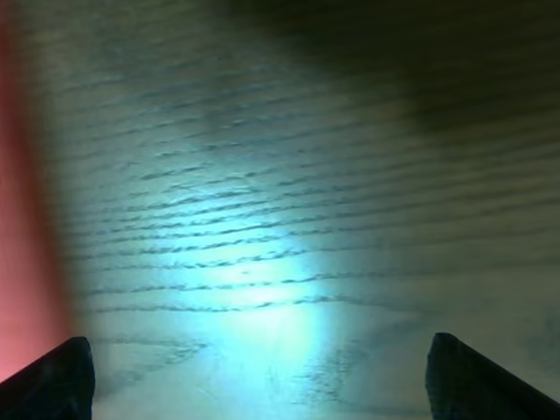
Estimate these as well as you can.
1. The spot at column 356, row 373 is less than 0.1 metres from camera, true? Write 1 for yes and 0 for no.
0
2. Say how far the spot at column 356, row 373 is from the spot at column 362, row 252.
55 millimetres
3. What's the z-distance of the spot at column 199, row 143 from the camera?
144 millimetres
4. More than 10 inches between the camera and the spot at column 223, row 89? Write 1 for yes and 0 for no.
0
